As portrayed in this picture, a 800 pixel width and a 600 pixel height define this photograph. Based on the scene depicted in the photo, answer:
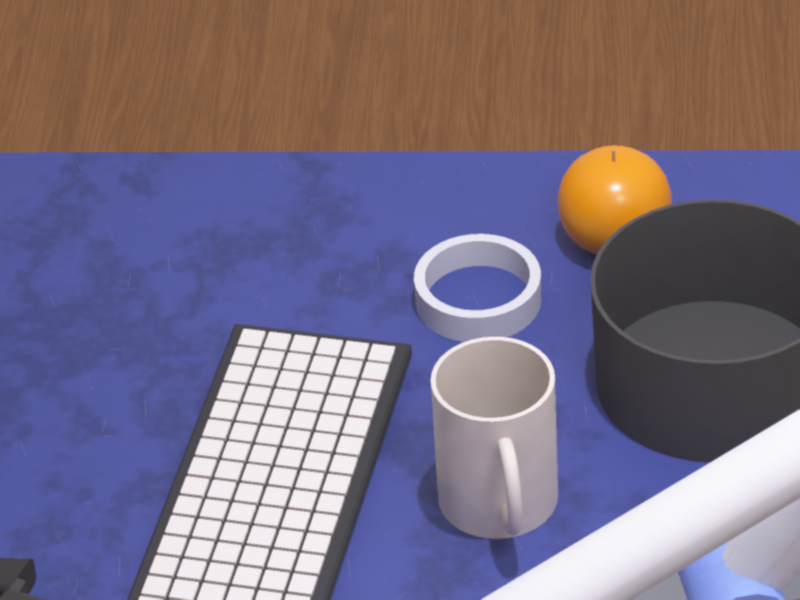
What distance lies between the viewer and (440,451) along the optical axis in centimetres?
231.3

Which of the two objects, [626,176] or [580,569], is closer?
[580,569]

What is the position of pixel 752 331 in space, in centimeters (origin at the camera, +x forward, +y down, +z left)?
(246.9, 2.2, -25.1)

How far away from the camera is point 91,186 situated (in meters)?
2.635

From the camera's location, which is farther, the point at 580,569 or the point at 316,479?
the point at 316,479

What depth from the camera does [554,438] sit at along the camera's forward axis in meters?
2.315

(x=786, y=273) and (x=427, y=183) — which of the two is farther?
(x=427, y=183)

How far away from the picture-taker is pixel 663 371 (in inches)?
91.79

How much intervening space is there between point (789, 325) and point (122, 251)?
0.497 m

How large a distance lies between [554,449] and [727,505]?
0.430 m

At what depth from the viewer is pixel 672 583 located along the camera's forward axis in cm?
225.2

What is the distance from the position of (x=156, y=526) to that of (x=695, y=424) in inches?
14.61

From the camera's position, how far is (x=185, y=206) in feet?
8.567

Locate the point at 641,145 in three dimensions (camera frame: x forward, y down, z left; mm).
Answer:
(3853, -171, -268)

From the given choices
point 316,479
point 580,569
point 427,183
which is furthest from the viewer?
point 427,183

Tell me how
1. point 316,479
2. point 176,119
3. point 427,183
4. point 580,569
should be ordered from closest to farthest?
point 580,569 < point 316,479 < point 427,183 < point 176,119

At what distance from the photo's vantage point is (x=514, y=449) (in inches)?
89.21

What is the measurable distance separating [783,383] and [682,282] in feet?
0.546

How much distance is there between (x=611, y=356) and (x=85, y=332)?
15.70 inches

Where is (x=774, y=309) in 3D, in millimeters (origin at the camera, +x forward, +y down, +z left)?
(2479, 7, -267)

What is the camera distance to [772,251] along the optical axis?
244.8 cm

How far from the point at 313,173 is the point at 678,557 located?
0.808 metres

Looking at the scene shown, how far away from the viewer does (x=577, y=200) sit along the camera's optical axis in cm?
250.2
